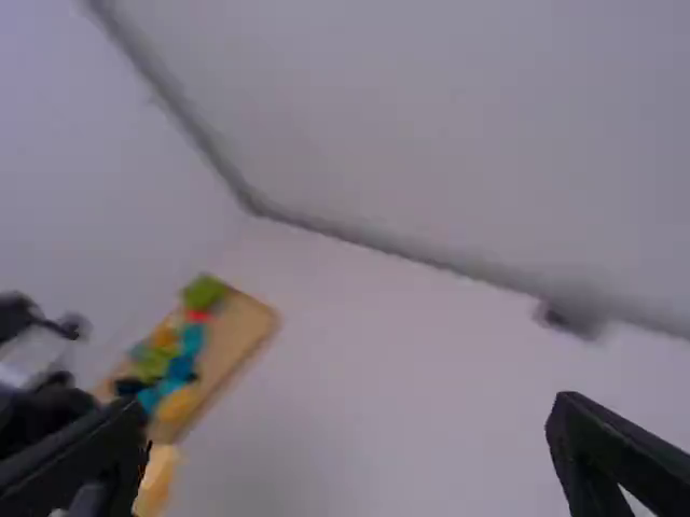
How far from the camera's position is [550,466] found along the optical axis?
338mm

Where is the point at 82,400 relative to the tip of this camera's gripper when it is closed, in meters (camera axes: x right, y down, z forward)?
(-0.177, 0.056, 0.185)

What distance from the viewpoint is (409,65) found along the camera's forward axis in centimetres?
38.0

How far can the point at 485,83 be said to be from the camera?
0.339 metres

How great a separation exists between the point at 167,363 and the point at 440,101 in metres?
0.546

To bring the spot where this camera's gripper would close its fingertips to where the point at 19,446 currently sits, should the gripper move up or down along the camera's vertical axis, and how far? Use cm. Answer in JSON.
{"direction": "down", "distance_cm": 7.0}

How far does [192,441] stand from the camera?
54.7 cm

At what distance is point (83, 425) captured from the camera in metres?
0.076

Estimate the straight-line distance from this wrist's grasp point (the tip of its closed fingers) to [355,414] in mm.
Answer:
389

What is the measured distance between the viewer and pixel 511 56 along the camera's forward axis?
30.8 centimetres

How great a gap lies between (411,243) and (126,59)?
2.077ft

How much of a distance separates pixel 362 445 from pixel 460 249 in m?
0.262

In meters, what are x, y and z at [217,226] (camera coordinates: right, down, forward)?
(-0.292, -0.083, 0.955)

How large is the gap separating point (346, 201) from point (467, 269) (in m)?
0.215

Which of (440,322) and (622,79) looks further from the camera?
(440,322)

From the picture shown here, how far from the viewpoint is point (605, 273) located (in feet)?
1.301

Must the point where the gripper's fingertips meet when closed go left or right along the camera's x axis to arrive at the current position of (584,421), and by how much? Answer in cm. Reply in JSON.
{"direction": "right", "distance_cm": 4.5}

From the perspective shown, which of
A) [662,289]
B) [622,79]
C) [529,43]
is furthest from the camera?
[662,289]

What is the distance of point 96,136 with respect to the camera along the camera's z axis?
775 millimetres

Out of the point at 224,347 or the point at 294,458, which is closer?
the point at 294,458

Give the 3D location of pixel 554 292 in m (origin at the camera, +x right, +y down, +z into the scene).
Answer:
(0.229, 0.032, 0.463)

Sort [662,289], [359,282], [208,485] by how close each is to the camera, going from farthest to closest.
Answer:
[359,282] → [208,485] → [662,289]

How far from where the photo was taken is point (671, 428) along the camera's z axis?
12.59 inches

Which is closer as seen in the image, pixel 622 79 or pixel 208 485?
pixel 622 79

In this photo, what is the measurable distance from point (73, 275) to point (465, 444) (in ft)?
2.520

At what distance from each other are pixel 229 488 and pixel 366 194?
0.405m

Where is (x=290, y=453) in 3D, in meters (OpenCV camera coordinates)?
(-0.061, 0.209, 0.462)
